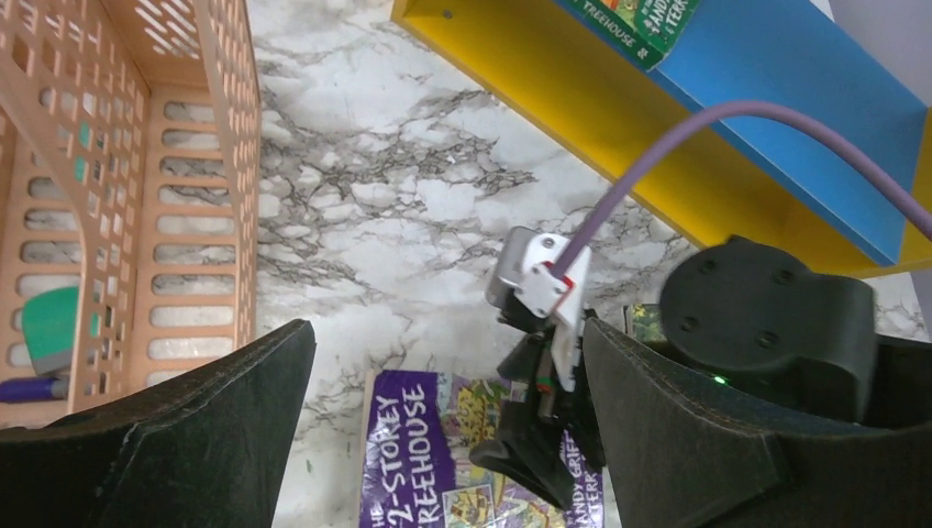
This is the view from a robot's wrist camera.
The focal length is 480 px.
Would the gripper have to move left or right to meet the purple book at pixel (432, 411)? left
In gripper-forward terms, how far away is the purple book at pixel (432, 411) from the tips? Answer in inches. 3 inches
